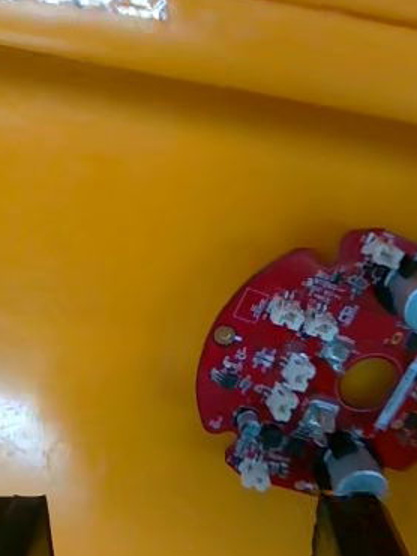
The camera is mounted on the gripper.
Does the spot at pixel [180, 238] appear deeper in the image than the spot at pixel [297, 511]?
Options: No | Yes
No
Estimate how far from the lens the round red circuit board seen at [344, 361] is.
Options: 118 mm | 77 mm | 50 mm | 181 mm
181 mm
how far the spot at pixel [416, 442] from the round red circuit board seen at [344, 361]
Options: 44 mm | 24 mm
44 mm
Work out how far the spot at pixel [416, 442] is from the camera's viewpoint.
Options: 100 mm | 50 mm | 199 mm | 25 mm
199 mm
